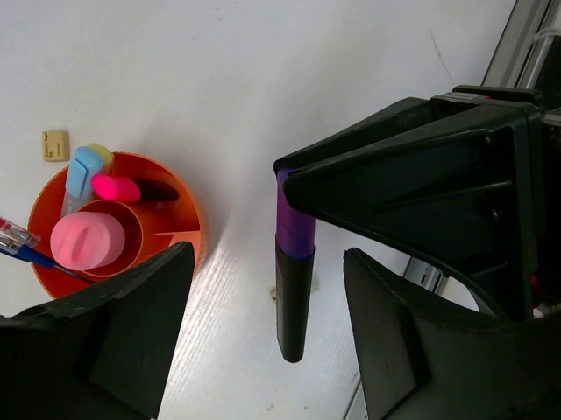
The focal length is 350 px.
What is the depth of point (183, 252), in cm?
13.8
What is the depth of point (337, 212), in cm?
13.1
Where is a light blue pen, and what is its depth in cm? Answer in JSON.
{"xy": [86, 164], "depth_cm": 25.8}
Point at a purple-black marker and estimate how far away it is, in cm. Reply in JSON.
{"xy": [294, 249], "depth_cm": 14.6}
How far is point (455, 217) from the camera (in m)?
0.134
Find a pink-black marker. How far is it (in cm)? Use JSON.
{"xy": [114, 188], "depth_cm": 26.1}
